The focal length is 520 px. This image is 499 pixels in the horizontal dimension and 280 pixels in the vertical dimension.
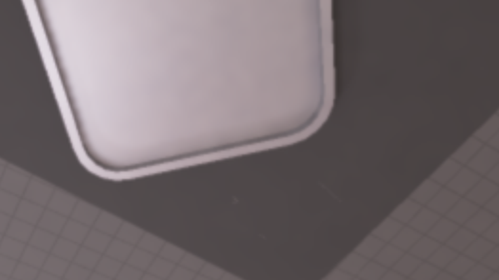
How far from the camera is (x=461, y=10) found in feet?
1.20

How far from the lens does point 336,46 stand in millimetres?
358

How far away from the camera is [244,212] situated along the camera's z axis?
1.310ft

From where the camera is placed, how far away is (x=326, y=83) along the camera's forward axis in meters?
0.35

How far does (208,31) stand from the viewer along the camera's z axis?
334mm
